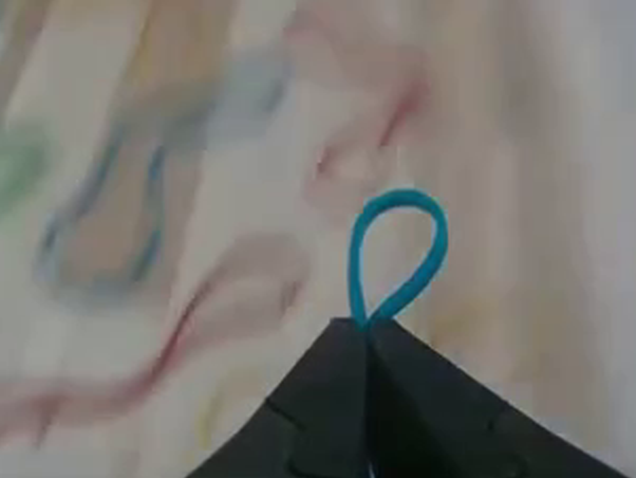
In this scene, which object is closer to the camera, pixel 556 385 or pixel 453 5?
pixel 556 385

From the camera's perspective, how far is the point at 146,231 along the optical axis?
287mm

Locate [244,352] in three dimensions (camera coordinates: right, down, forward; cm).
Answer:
(-2.9, 4.3, 26.5)

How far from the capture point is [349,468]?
6.3 cm

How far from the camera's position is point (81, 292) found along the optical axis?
0.881 ft

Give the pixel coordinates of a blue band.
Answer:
[391,261]

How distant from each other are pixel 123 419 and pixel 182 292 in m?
0.05

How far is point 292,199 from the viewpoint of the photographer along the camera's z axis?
30.4 cm

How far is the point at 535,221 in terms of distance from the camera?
31.5cm

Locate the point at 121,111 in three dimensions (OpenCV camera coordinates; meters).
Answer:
(-0.092, -0.060, 0.318)

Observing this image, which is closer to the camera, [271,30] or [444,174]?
[444,174]

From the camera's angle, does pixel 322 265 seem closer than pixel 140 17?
Yes

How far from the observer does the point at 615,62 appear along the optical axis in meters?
0.38

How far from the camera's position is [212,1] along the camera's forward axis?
364 millimetres

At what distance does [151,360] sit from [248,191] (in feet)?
0.28

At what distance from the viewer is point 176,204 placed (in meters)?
0.29

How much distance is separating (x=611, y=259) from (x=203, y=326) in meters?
0.18

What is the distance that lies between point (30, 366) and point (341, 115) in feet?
0.59
